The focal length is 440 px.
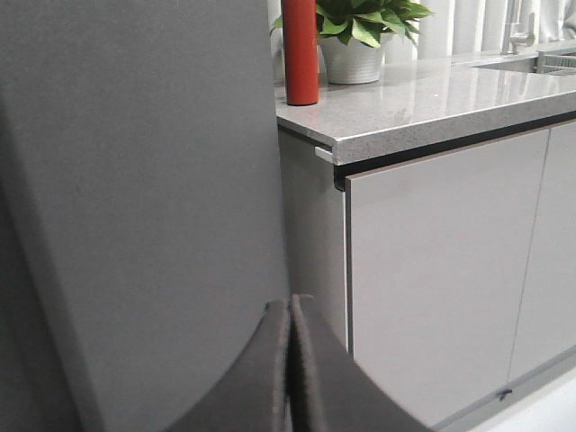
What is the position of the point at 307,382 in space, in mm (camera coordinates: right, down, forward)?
(4, 30, 76)

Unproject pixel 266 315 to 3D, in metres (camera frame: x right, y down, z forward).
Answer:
(-0.004, 0.025, 0.099)

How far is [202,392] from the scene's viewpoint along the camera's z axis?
0.76 meters

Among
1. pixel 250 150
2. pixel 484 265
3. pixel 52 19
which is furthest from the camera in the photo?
pixel 484 265

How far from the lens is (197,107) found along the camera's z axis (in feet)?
1.98

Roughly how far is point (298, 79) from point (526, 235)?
24.68 inches

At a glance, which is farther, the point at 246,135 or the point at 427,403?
the point at 427,403

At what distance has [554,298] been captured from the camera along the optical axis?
3.923 ft

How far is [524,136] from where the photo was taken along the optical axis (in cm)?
89.2

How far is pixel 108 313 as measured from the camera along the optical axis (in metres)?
0.63

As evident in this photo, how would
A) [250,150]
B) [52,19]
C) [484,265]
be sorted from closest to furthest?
1. [52,19]
2. [250,150]
3. [484,265]

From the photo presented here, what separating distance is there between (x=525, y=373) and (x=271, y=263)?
37.38 inches

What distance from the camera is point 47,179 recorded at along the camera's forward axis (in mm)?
531

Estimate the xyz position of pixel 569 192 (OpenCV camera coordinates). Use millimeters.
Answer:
(659, -31, 1037)

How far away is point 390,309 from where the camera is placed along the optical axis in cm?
87.1

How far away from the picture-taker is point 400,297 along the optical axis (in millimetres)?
874

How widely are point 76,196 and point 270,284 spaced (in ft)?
1.14

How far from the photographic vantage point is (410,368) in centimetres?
97.6

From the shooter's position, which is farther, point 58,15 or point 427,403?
point 427,403

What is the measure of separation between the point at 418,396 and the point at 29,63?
1.00m

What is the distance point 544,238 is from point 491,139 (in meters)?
0.35

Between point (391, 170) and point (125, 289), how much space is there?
1.502 feet
